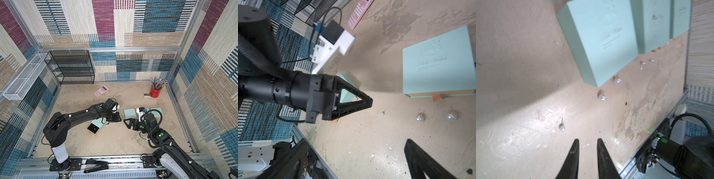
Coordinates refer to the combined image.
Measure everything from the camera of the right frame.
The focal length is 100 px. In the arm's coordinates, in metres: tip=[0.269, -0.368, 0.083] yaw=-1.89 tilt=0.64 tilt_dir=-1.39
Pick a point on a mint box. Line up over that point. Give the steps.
Mint box: at (605, 35)
Where the gripper would land: (564, 115)
Offset right in the picture ≈ 0.040 m
Offset up in the picture ≈ 0.099 m
Picture right, in the arm's axes = (cos(yaw), sin(yaw)) = (cos(-1.89), sin(-1.89)) = (-0.314, -0.949)
Picture up, in the arm's axes = (-sin(yaw), cos(yaw)) = (0.949, -0.314)
Move = offset right * picture right + offset up * picture up = 0.040 * (-0.314, -0.949) + 0.099 * (0.949, -0.314) = (0.081, -0.069) m
Target = tip + move = (0.269, -0.368) + (0.081, -0.069) = (0.350, -0.437) m
Distance to move = sqrt(0.081^2 + (-0.069)^2) = 0.106 m
Lined up already (within 0.02 m)? 0.106 >= 0.02, so no
